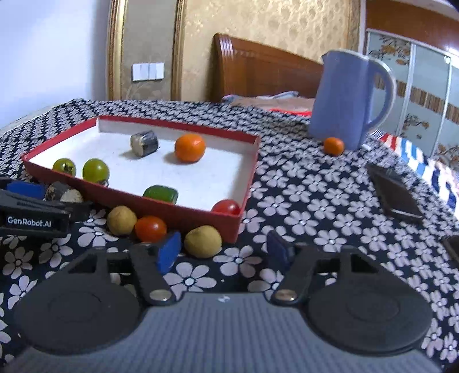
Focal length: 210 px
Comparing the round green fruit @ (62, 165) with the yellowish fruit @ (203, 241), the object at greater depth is the round green fruit.
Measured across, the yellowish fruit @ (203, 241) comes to 3 centimeters.
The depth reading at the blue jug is 41 centimeters.
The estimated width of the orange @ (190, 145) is 4 centimeters.
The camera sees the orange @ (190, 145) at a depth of 28 centimeters.
